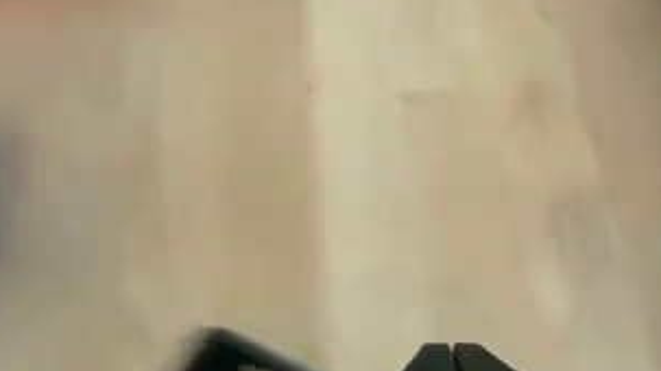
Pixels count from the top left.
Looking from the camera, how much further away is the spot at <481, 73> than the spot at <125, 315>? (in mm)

Around 65 millimetres

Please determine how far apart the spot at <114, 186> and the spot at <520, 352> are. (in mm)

Around 202 millimetres

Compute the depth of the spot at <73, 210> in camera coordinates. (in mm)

Around 337 millimetres

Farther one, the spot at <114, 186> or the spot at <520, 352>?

The spot at <114, 186>

